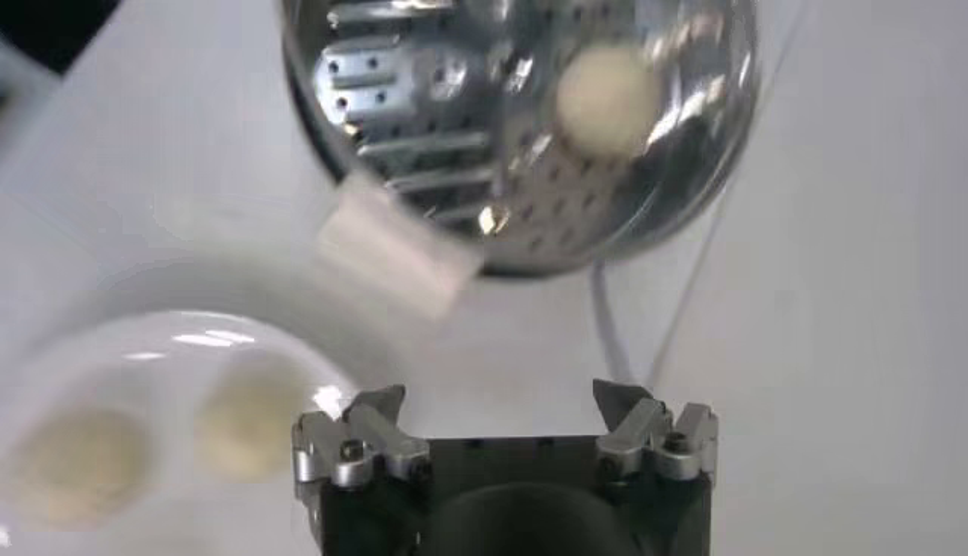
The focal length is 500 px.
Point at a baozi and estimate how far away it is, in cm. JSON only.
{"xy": [608, 97], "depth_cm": 32.2}
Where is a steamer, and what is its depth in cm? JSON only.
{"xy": [456, 166], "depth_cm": 33.4}
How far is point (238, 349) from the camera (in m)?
0.403
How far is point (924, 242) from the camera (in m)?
0.646
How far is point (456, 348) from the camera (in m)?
0.473
